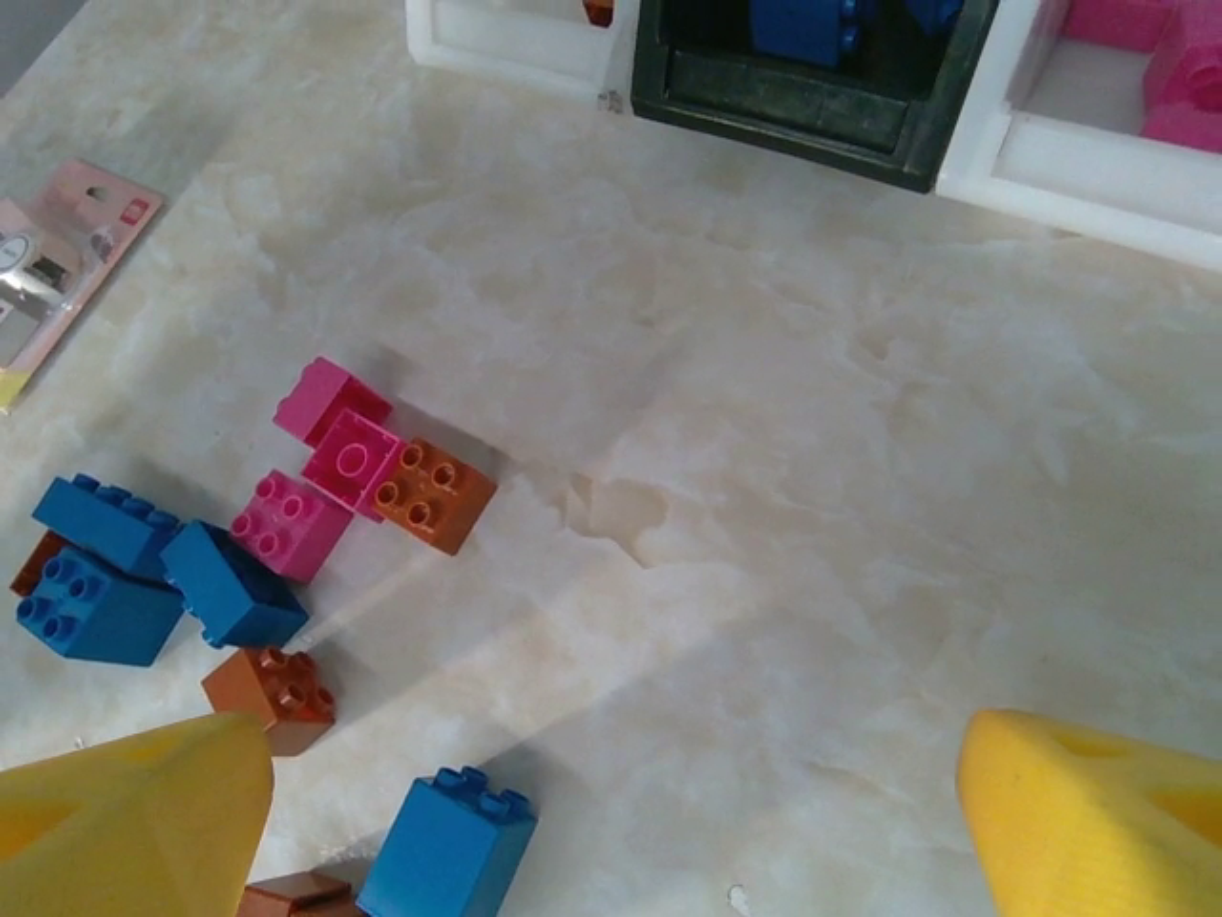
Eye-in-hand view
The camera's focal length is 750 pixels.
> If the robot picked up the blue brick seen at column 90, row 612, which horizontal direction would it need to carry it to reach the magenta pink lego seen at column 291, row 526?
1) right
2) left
1
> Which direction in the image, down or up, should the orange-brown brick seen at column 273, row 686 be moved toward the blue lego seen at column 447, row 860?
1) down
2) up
1
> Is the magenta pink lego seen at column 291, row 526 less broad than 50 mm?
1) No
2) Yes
2
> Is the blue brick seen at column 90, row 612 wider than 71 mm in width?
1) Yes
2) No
2
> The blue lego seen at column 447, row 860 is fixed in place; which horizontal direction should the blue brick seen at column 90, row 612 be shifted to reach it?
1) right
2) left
1
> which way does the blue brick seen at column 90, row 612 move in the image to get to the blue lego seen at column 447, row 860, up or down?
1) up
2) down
2
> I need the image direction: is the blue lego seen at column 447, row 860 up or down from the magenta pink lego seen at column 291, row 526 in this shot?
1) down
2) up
1
